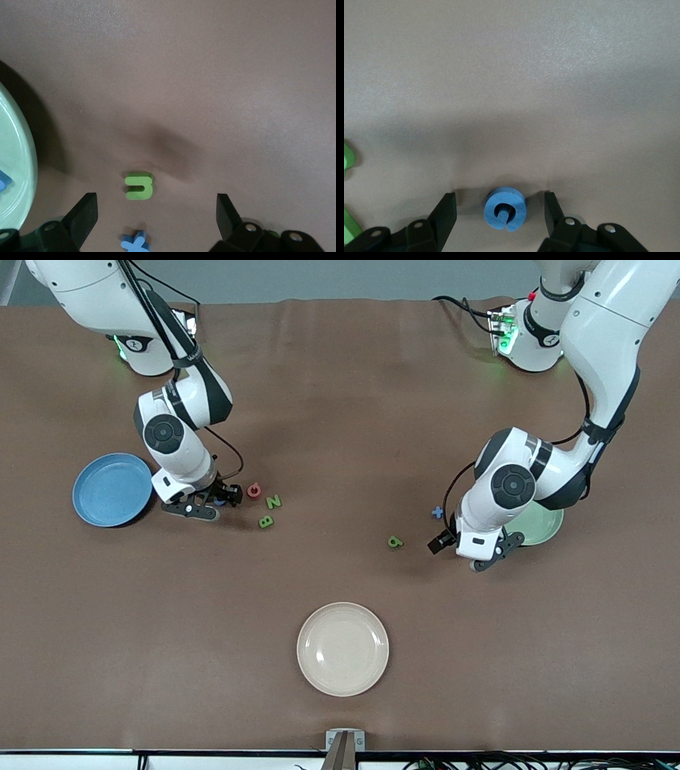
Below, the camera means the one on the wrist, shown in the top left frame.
| the blue letter at pixel (x=3, y=181) depth value | 17 centimeters |
| in-plane offset from the gripper axis to the green plate at pixel (x=18, y=158) | left by 12 centimeters / up by 4 centimeters |
| planar TCP move to the blue letter at pixel (x=3, y=181) | left by 13 centimeters / up by 2 centimeters |
